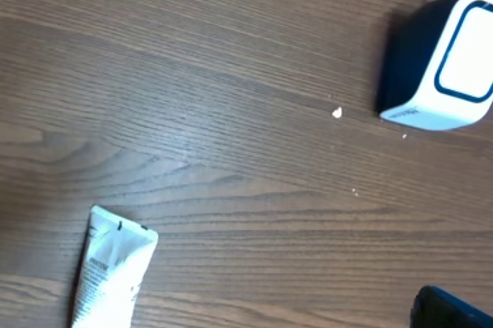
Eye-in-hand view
[request] For alignment with the white tube @ (120,241), is a rightward move of the end effector required? Write 1 for yes and 0 for no.
[reply] 0
[request] For alignment with the white barcode scanner @ (454,46), is a rightward move of the end effector required? Write 1 for yes and 0 for no.
[reply] 1
[request] From where this photo was taken, how far away is the white barcode scanner @ (454,46)? Tell me briefly.
[reply] 383 millimeters.
